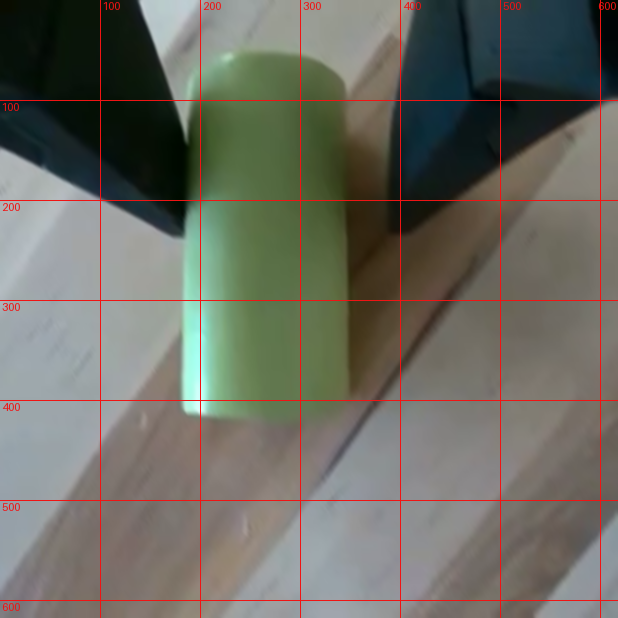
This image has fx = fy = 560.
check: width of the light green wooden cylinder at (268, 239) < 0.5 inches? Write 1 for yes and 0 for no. 0
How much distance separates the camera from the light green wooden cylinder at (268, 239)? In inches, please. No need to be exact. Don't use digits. four inches
